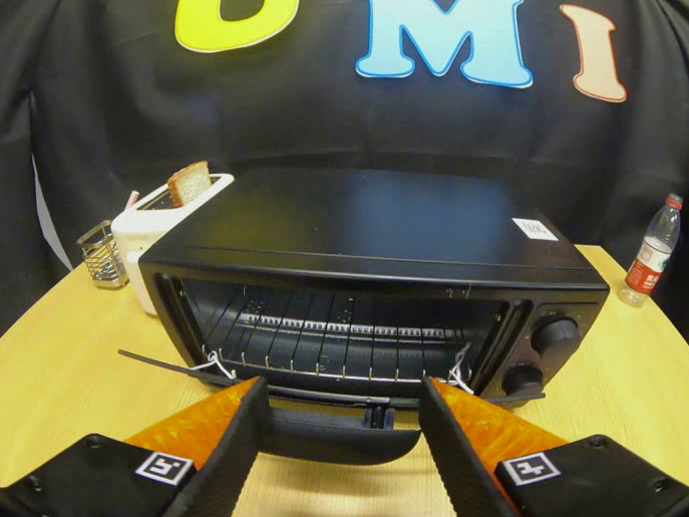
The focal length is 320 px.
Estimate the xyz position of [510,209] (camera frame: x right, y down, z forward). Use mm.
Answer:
(152, -51, 265)

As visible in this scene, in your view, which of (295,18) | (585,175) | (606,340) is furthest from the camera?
(585,175)

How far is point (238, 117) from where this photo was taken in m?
0.534

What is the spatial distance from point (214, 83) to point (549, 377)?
71.3 centimetres

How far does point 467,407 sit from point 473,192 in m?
0.254

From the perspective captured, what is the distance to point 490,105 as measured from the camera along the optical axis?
505 mm

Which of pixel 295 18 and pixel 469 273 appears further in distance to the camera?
pixel 295 18

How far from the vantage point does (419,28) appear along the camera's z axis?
17.16 inches

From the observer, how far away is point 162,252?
0.642ft

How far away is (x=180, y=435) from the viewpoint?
0.275 feet

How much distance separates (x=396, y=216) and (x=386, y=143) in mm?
377

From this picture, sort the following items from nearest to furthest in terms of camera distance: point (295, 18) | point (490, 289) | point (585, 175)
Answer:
point (490, 289)
point (295, 18)
point (585, 175)

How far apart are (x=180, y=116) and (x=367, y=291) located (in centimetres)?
60.0

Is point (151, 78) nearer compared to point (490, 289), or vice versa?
point (490, 289)

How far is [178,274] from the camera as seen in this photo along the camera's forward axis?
19.1cm

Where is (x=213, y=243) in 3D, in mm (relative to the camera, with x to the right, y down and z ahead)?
(-89, -11, 206)

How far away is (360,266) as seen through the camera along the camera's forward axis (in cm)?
18.2

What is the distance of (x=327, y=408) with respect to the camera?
10.66 inches

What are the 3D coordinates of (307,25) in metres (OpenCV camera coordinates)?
(-0.073, -0.494, 0.441)

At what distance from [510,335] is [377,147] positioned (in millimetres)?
474

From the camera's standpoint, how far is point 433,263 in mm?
184

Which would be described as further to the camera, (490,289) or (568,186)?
(568,186)

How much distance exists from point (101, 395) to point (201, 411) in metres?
0.311
